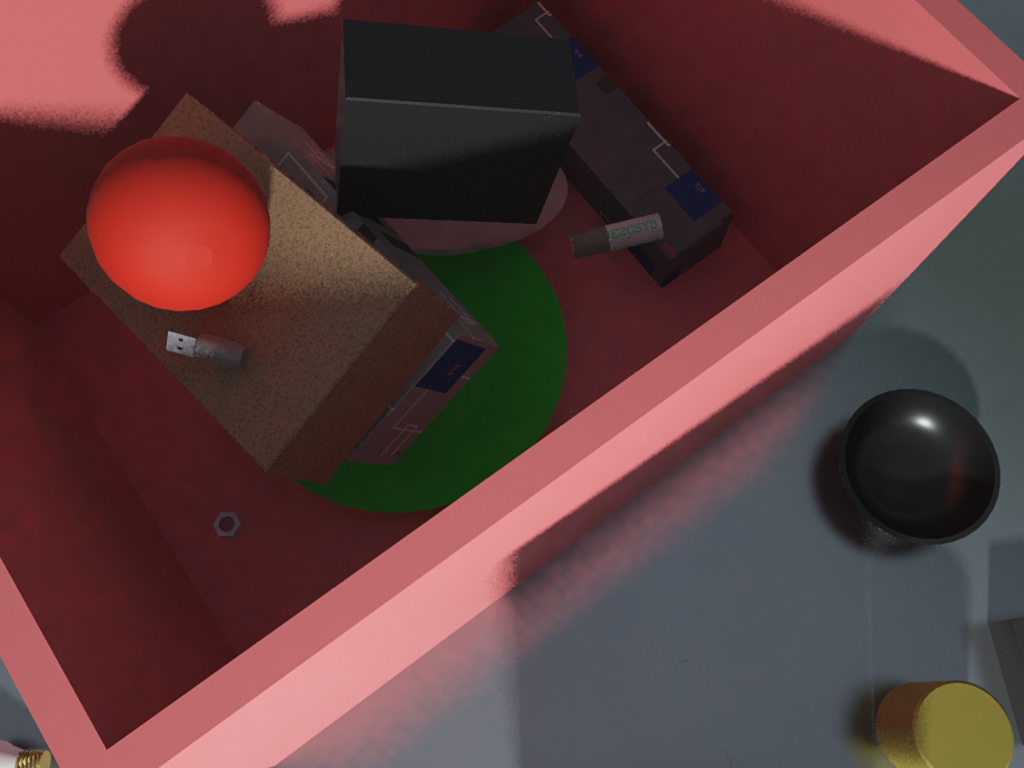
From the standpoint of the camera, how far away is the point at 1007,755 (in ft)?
1.40

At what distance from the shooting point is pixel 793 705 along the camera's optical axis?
47.7 centimetres

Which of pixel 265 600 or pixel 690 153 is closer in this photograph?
pixel 265 600

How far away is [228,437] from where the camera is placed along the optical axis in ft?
1.70

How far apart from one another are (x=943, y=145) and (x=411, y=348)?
23.6 centimetres

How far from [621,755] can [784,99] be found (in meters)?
0.34

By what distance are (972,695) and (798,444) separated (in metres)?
0.15

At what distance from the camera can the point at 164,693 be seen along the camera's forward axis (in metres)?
0.34

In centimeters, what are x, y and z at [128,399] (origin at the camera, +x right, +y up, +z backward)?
(-21.8, -0.9, -52.5)

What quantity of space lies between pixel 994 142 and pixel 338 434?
274 millimetres

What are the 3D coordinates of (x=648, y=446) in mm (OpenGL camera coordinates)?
(55, -25, -369)

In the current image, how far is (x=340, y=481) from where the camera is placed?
0.49m

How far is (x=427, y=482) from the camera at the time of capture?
0.50 meters

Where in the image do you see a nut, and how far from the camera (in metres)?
[220, 523], 0.498 metres

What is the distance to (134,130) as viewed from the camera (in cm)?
46.6

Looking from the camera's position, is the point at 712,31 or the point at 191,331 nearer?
the point at 191,331

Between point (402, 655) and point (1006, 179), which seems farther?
point (1006, 179)

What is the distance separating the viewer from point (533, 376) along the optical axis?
20.32 inches

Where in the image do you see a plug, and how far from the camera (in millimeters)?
(208,348), 365 millimeters
